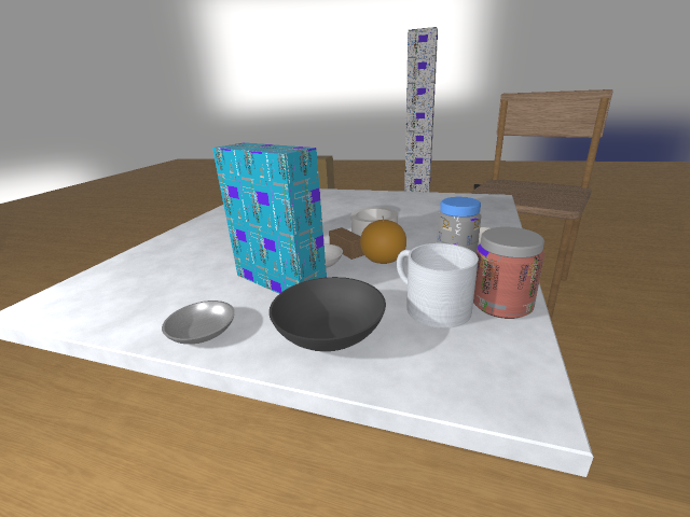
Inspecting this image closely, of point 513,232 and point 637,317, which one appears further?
point 637,317

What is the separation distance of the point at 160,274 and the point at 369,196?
61.6 centimetres

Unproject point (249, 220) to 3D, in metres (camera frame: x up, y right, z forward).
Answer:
(0.059, -0.146, 0.555)

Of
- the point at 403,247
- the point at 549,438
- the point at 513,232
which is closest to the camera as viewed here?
the point at 549,438

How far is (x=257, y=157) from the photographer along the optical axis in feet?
1.61

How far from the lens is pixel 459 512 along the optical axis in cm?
84.0

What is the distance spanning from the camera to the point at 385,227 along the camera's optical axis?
24.34 inches

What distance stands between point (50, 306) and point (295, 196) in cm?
44.3

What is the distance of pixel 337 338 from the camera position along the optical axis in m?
0.39

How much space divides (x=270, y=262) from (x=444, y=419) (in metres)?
0.34

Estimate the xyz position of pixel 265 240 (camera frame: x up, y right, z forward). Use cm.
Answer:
(2.7, -11.9, 54.7)

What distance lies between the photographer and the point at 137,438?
1067 millimetres

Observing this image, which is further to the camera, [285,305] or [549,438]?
[285,305]

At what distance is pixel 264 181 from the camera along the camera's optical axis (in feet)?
1.63

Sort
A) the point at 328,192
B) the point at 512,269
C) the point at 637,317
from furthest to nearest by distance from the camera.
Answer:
1. the point at 637,317
2. the point at 328,192
3. the point at 512,269

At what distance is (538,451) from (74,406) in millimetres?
1409

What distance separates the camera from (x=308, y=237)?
0.52 metres

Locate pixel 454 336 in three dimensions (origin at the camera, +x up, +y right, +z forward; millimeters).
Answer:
(-98, 138, 457)

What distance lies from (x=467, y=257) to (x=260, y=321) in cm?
30.0

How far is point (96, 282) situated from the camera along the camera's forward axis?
64.5cm

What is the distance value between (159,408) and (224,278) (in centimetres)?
79.7

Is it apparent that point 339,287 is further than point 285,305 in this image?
Yes

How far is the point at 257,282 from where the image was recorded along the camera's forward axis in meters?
0.61
